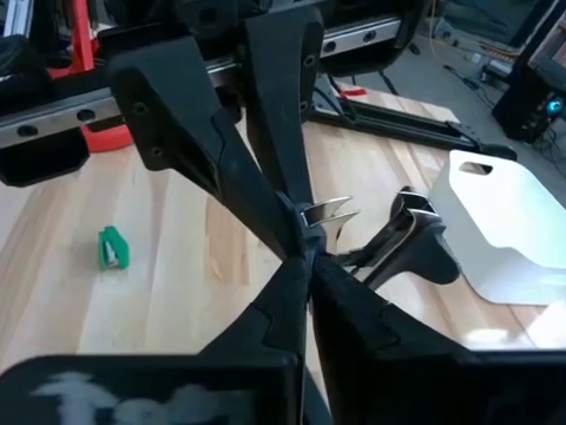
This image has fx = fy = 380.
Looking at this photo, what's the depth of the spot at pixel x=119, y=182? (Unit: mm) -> 409
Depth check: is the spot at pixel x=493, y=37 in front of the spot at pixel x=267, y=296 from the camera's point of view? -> No
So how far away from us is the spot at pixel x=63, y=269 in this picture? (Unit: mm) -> 319
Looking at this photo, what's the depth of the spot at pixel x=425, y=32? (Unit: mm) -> 4812
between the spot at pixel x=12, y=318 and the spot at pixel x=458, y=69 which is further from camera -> spot at pixel x=458, y=69
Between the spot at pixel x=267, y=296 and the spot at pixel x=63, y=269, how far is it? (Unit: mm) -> 302
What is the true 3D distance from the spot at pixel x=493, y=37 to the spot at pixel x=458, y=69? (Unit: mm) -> 1033
